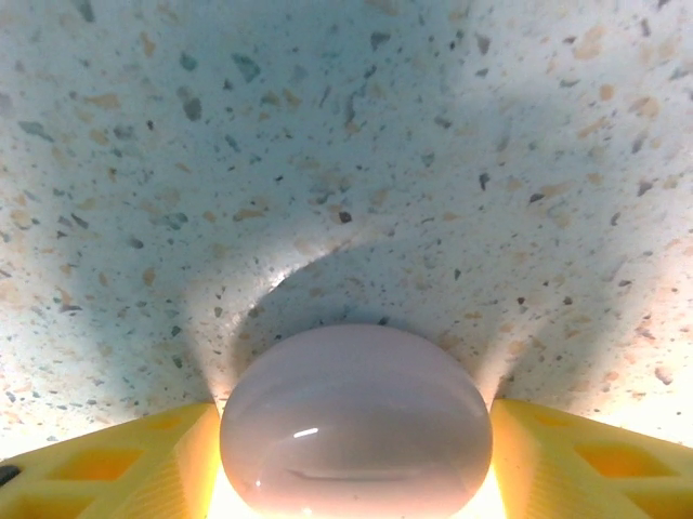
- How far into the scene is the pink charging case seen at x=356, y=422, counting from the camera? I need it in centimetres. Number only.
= 6.9
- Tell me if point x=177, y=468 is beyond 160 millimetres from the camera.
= Nope
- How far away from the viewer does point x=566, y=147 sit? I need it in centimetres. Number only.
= 6.2
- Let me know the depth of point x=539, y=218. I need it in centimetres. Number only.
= 6.8
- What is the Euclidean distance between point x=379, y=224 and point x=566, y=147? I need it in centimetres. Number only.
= 3.0
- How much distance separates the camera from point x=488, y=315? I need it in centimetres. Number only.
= 7.7
